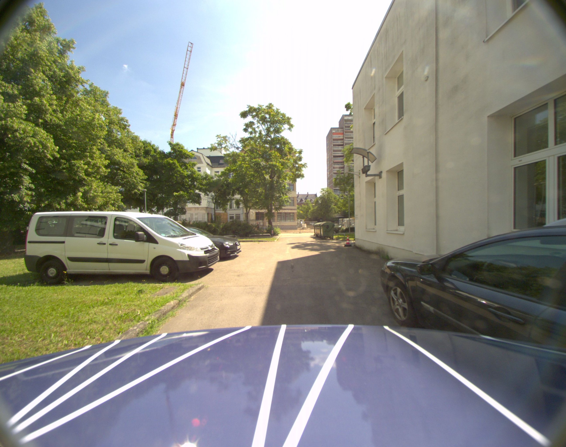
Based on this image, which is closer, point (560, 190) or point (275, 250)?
point (560, 190)

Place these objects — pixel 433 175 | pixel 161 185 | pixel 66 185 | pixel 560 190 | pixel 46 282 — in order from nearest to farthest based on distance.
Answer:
pixel 560 190, pixel 433 175, pixel 46 282, pixel 66 185, pixel 161 185

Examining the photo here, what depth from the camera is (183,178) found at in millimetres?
19988

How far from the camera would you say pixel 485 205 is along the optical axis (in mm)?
3660

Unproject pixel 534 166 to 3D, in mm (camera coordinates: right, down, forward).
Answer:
(4090, -962, 3247)

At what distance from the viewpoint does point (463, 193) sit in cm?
411

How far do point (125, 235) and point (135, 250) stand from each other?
1017mm

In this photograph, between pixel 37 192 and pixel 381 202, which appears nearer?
pixel 381 202

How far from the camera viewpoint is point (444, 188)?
15.2ft

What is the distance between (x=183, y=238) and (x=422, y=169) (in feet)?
23.0

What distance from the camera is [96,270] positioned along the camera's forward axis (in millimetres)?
5062

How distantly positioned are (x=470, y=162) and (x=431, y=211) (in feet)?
4.31

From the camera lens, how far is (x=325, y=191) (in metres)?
62.8

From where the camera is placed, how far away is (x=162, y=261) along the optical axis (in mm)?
5010

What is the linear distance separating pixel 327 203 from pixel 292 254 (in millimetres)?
54279

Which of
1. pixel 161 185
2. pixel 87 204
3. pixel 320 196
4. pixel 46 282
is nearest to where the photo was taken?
pixel 46 282

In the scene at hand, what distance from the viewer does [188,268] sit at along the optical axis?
503cm

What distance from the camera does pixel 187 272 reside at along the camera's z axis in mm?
5062

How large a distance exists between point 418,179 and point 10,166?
15.2 m

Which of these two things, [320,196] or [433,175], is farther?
[320,196]

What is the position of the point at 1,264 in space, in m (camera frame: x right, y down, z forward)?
(-11.66, 1.61, 8.21)

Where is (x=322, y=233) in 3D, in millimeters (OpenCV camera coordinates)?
(3153, 616, 16189)

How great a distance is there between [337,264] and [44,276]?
8441 millimetres
